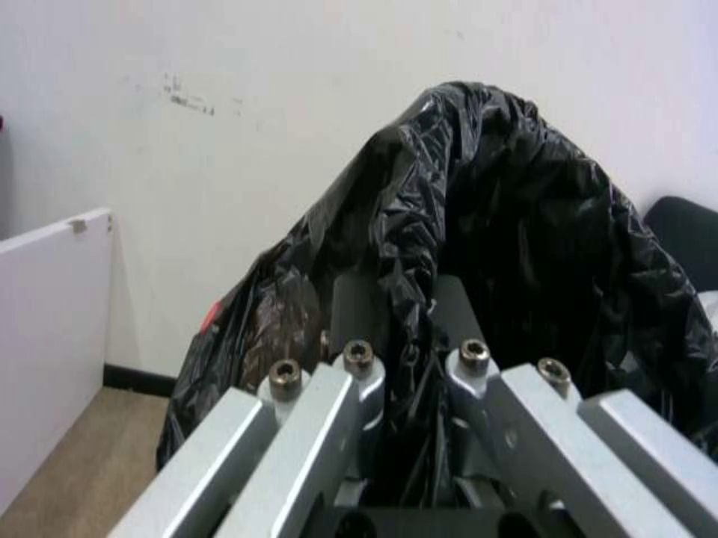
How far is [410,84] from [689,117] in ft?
2.978

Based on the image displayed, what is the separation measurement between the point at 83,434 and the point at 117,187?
47.5cm

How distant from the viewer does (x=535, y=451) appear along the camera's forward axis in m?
0.073

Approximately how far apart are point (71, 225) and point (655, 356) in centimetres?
96.9

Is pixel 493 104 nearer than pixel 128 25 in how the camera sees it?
Yes

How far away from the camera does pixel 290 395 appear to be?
0.091 meters

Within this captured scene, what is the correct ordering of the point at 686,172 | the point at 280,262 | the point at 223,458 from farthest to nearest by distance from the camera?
the point at 686,172
the point at 280,262
the point at 223,458

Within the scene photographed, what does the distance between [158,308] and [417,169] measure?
3.587ft

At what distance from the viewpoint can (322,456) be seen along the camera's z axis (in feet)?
0.243

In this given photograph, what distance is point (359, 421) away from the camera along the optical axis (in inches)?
3.59

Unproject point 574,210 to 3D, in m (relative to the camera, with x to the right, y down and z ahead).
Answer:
(0.117, -0.023, 0.195)

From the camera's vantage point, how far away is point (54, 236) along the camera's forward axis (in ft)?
2.370

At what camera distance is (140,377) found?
3.382 feet

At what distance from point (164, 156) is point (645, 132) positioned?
4.718 feet

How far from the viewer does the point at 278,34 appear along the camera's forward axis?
0.959 m

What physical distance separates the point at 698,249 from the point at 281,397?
158.7 cm

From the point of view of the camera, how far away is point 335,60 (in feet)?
3.247

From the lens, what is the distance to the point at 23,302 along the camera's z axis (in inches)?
25.81

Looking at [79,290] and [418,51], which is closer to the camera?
[79,290]

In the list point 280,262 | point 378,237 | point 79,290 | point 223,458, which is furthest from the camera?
point 79,290

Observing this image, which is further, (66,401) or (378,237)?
(66,401)

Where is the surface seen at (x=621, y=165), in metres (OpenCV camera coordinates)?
(0.843, -0.244, 1.152)

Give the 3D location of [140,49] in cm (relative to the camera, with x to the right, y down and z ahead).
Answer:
(-55.3, -41.6, 92.2)
